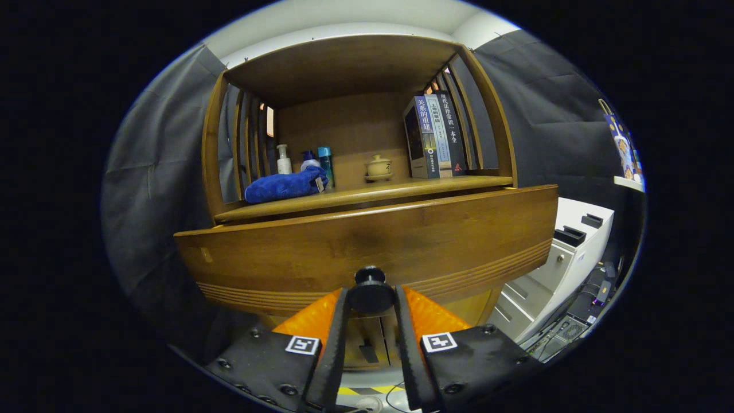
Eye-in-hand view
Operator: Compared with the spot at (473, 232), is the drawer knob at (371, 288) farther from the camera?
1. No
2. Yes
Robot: 1
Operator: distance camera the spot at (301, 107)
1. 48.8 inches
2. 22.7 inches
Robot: 2
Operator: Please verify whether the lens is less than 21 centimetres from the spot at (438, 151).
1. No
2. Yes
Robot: 1
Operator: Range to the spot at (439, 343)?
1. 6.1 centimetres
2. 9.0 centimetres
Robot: 1
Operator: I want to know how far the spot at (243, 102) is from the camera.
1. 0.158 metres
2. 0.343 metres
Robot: 2
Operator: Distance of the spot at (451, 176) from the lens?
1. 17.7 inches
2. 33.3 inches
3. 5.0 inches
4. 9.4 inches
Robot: 1
